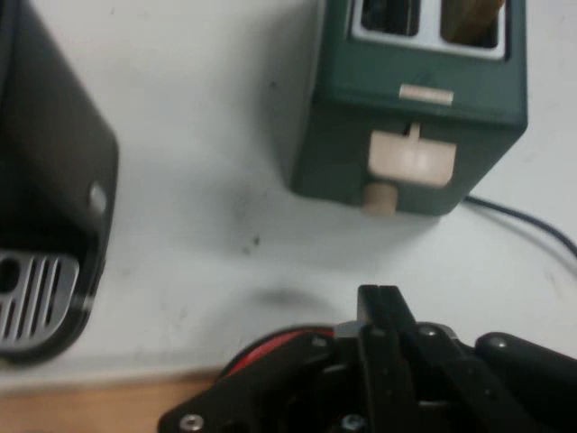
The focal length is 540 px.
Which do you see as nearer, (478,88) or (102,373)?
(478,88)

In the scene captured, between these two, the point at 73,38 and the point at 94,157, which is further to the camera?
the point at 73,38

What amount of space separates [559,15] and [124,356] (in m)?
0.50

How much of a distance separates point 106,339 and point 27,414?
2.71 inches

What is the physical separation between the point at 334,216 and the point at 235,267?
0.09 m

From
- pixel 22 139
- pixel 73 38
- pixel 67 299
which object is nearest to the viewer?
pixel 22 139

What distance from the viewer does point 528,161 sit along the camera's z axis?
18.72 inches

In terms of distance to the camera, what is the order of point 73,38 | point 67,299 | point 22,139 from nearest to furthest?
1. point 22,139
2. point 67,299
3. point 73,38

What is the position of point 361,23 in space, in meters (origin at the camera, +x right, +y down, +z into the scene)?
(0.043, -0.114, 0.325)

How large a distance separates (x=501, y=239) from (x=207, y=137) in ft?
0.84

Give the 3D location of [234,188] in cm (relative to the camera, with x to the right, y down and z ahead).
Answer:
(-4.4, -2.3, 44.6)

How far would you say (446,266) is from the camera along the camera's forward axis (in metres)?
0.43

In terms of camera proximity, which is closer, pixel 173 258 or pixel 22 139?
pixel 22 139

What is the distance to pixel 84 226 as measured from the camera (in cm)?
37.6

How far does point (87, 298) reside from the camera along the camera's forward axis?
38.8 cm

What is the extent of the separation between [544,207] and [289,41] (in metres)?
0.27

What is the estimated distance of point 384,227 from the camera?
44.1 centimetres

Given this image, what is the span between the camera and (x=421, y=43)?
0.32 meters

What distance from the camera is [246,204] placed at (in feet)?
1.45

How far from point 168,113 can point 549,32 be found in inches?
14.37

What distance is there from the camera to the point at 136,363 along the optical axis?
394mm

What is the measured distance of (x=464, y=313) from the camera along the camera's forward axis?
0.42 m

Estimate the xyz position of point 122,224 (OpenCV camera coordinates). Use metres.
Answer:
(-0.130, 0.007, 0.427)
